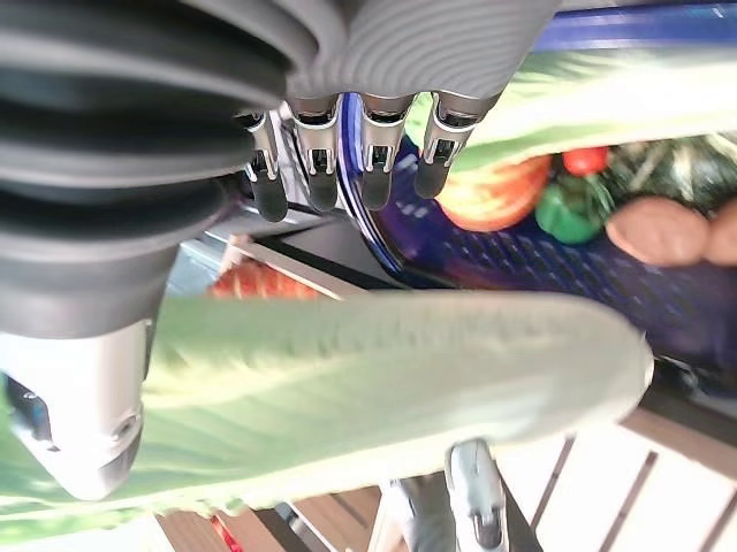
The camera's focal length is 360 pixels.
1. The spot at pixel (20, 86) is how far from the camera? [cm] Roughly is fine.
4 centimetres
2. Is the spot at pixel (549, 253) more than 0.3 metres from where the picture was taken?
Yep
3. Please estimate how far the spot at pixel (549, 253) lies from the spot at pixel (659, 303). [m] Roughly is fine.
0.13 metres
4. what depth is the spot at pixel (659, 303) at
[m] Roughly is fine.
0.40 metres
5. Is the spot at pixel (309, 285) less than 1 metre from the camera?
Yep
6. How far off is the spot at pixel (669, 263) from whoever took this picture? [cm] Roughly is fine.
41 centimetres
